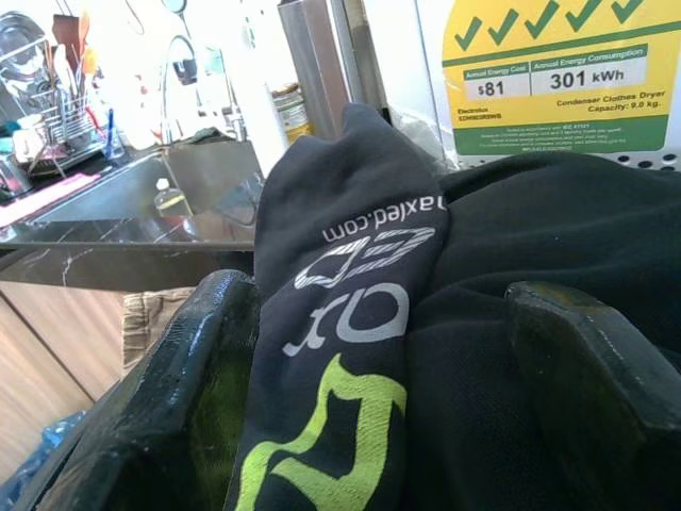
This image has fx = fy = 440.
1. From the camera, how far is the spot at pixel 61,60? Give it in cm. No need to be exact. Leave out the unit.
99
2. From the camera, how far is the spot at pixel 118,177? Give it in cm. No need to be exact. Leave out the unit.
93
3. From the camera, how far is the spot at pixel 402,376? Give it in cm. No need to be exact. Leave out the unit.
11
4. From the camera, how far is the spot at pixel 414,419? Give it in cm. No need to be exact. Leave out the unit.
10
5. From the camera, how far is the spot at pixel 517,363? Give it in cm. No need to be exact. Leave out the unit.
10
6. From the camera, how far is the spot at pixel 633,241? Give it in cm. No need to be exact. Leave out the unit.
12
